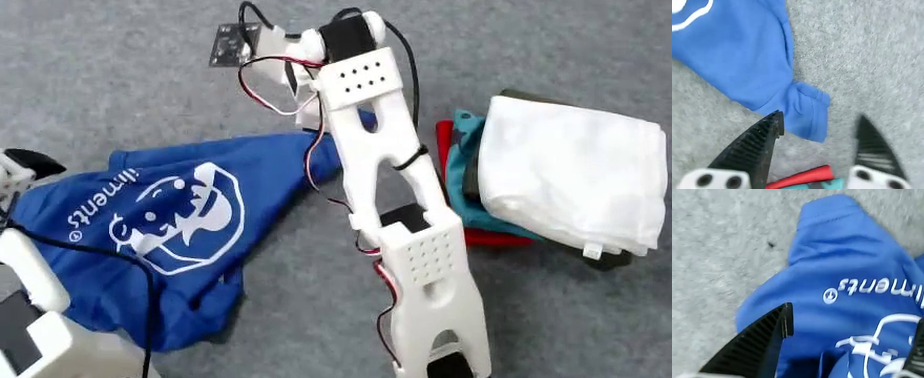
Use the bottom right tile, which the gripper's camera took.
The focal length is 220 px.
Along the camera's viewing axis, pixel (747, 266) is 8 inches out.
The z-distance from the camera to pixel (696, 229) is 7 inches.
The Euclidean distance from pixel (840, 208) to pixel (690, 196) measures 5 inches.
In camera coordinates, pixel (751, 328) has a depth of 4 inches.
Measured from the camera, pixel (690, 196) is 7 inches away.
Pixel (696, 229) lies at a distance from pixel (747, 266) of about 2 inches.
In camera coordinates, pixel (840, 208) has a depth of 7 inches.
From where the picture was taken, pixel (748, 219) is about 7 inches away.
